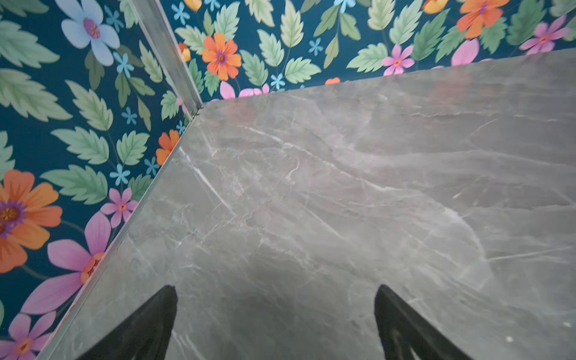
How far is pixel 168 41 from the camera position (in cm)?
42.7

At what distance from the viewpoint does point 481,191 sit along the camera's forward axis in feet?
0.675

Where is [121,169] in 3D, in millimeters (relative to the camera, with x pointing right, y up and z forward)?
(-260, 14, 326)

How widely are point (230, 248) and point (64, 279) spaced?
222mm

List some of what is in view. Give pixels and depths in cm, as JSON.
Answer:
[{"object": "worktop", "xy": [343, 187], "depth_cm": 24.1}]

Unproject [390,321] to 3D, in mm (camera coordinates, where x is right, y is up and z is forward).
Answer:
(45, -56, 84)

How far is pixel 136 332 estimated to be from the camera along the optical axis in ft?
0.215

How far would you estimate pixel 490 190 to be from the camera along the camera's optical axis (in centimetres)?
20.5

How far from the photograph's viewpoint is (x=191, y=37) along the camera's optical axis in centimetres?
42.8

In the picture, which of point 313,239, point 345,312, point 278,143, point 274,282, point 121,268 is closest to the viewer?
point 345,312

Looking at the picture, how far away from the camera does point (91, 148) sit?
0.940ft

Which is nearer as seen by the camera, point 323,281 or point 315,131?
point 323,281

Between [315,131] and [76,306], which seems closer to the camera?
[76,306]

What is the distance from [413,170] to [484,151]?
86 millimetres

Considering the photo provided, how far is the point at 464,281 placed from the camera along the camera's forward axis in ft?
0.523

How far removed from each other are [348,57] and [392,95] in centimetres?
13.6

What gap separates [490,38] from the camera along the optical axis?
37.9 cm

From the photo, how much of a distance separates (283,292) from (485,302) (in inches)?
6.04
